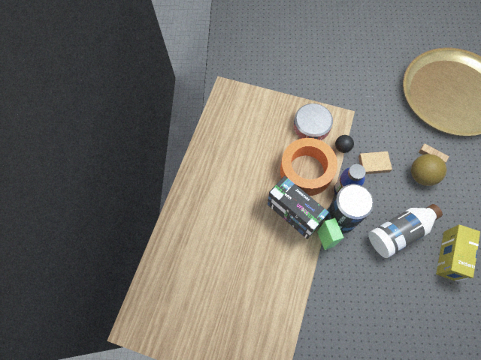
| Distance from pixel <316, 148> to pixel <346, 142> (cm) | 7 |
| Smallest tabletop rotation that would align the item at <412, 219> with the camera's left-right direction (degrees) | 29 |
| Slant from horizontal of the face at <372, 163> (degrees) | 0 |
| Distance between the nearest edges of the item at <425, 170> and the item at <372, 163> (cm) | 4 |
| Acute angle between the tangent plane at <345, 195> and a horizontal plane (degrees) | 1 |
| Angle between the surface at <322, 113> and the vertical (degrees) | 90 |
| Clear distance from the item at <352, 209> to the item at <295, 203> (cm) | 1 |
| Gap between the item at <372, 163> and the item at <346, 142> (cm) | 2 |
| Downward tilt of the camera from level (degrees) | 69 |
